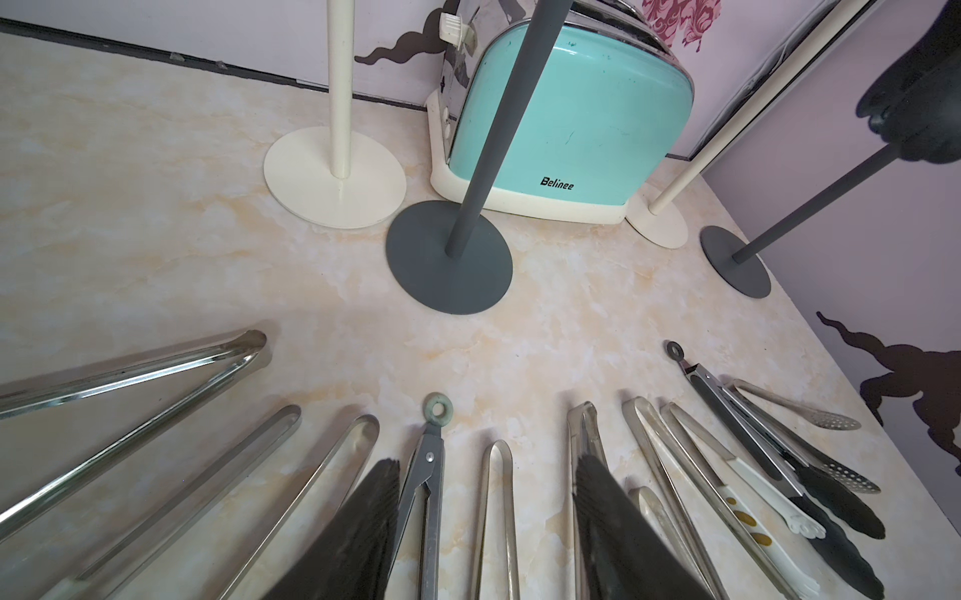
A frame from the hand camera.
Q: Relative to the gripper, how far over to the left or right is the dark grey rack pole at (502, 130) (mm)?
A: 14 mm to the right
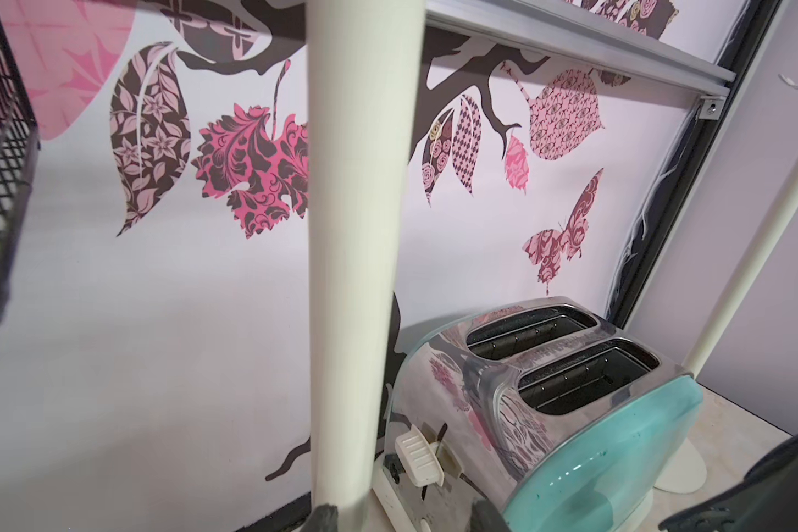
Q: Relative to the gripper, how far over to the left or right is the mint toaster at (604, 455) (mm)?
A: 132 mm to the right
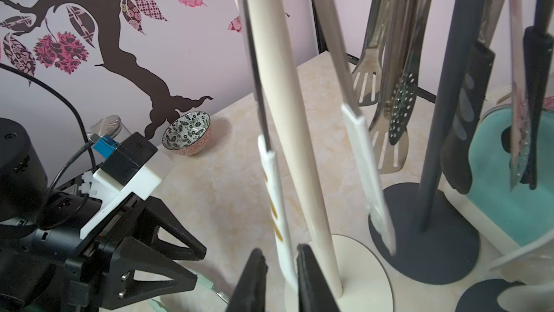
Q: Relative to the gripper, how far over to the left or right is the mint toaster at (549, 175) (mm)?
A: 252 mm to the right
